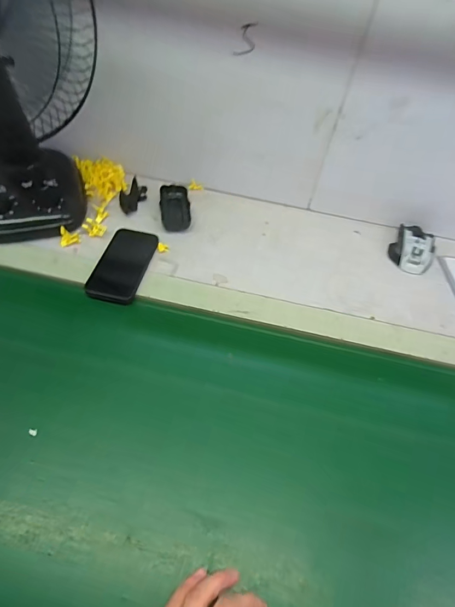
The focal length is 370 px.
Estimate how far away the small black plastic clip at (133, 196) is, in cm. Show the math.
Edge pixels: (145, 186), (122, 211)
True size across the line of sight ~ 6.4 cm
Size in pixels = sqrt((145 - 122)**2 + (211 - 186)**2) = 34 px
Distance from the camera = focal length * true size / size in pixels = 370 * 6.4 / 34 = 69.6 cm
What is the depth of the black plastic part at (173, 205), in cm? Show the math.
Edge pixels: (173, 184), (176, 232)
True size across the line of sight ~ 8.8 cm
Size in pixels = sqrt((176 - 173)**2 + (232 - 184)**2) = 48 px
Distance from the camera = focal length * true size / size in pixels = 370 * 8.8 / 48 = 67.8 cm
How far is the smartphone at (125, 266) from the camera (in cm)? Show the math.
Edge pixels: (137, 231), (106, 301)
True size across the line of sight ~ 12.4 cm
Size in pixels = sqrt((137 - 106)**2 + (301 - 231)**2) = 77 px
Distance from the camera = focal length * true size / size in pixels = 370 * 12.4 / 77 = 59.6 cm
